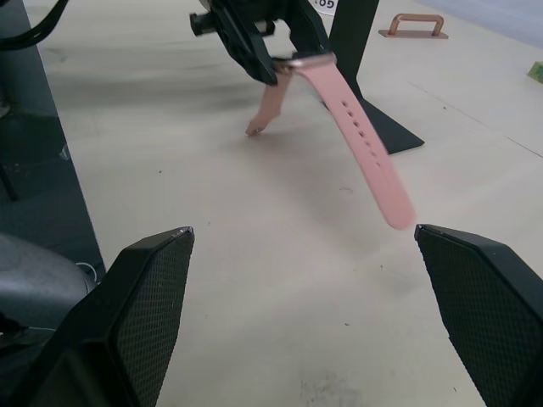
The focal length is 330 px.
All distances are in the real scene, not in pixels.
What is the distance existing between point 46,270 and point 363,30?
1.347 feet

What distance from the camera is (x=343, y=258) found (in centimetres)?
20.8

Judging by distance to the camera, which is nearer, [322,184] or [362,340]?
[362,340]

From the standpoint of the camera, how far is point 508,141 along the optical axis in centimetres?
34.8

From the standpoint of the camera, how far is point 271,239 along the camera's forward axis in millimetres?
214

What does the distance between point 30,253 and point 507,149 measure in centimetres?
50.3

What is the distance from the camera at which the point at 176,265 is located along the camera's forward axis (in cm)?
8.6

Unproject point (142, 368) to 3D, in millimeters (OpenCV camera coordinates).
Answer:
(-25, 32, 64)

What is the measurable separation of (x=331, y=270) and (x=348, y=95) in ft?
0.35

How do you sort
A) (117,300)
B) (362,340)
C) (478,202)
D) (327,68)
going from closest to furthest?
(117,300), (362,340), (327,68), (478,202)

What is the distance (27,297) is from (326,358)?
1.044 feet

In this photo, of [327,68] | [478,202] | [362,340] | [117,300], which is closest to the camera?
[117,300]

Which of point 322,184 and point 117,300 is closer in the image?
point 117,300

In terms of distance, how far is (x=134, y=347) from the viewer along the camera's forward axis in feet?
0.20

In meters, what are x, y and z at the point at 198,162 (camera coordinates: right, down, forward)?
(-0.060, -0.032, 0.263)

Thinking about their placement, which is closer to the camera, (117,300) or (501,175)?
(117,300)

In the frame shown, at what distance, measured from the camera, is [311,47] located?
0.23m

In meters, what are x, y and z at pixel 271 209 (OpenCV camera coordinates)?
(-0.002, 0.005, 0.233)

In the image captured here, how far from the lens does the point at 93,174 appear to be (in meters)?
0.24

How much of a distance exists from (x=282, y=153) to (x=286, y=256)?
10.5cm

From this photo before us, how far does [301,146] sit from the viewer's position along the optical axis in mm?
289

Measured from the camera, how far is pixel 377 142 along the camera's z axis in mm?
200

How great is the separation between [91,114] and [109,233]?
149 millimetres
